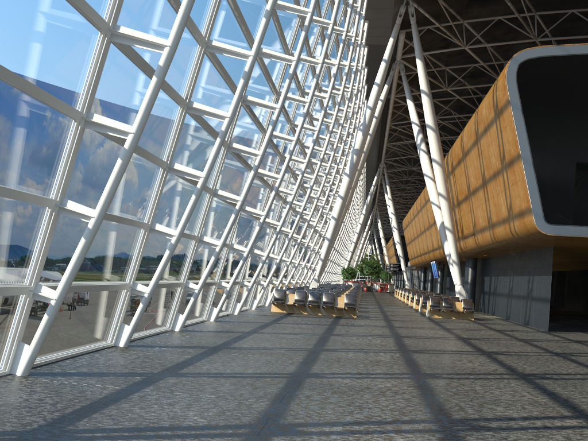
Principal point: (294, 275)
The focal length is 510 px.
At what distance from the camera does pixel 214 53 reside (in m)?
9.30

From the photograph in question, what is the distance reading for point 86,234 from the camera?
619 cm

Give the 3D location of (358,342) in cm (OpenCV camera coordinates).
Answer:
(147, 154, 1164)

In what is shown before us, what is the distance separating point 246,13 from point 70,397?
843 cm

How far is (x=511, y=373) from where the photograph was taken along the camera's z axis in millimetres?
8725

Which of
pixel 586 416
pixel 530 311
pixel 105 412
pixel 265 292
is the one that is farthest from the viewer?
pixel 265 292

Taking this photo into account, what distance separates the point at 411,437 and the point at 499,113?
1388 cm

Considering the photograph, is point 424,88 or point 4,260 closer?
point 4,260

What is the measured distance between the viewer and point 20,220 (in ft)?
19.2

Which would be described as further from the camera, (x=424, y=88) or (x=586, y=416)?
(x=424, y=88)

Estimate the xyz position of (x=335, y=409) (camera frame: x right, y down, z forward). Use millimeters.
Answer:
(465, 1494, 5659)

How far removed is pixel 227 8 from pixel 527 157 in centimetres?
969

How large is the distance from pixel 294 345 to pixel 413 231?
36.7m

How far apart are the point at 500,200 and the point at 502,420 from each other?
528 inches

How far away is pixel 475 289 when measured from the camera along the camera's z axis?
29.0 m

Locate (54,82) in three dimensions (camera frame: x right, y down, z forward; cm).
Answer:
(-268, -216, 568)

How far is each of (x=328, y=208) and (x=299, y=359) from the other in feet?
63.4

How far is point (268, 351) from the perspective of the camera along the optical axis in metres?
9.48

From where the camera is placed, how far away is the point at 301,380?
705cm

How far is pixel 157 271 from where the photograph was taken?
8.91m

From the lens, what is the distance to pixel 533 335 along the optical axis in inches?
639

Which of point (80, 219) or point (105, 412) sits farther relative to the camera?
point (80, 219)

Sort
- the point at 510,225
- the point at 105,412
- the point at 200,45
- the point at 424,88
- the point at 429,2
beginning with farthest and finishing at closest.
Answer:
the point at 429,2 > the point at 424,88 > the point at 510,225 > the point at 200,45 > the point at 105,412
